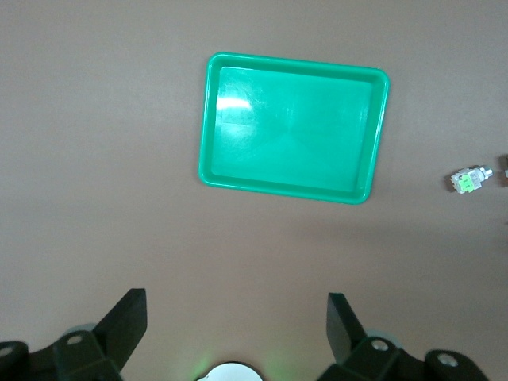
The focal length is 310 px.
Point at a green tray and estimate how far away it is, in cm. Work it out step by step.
Location: (294, 127)
Endpoints: (203, 119), (379, 138)
Span in the image = sqrt((379 - 203)^2 + (138 - 119)^2) = 177 px
Real span: about 33.7 cm
Distance = focal length * real span / span in the image = 310 * 33.7 / 177 = 59.0 cm
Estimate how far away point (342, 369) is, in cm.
8.7
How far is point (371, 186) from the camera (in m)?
0.61
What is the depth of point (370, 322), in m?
0.67
